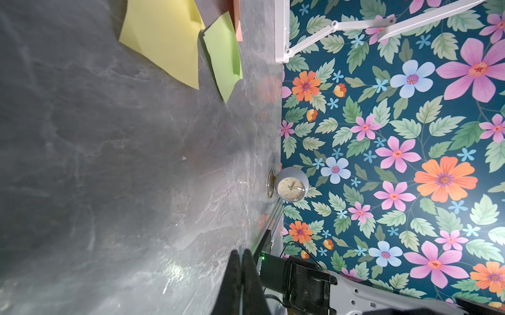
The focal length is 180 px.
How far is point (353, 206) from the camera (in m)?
0.596
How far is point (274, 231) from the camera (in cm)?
55.5
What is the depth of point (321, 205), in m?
0.639
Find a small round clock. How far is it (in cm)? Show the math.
Position in the image: (290, 183)
Endpoints: (285, 200), (291, 166)
Span in the image = √((291 - 285)² + (200 - 166)²) = 35 px
Real span ≈ 8.9 cm
Distance from the camera = focal length · real span / span in the image = 180 · 8.9 / 35 = 45.8 cm
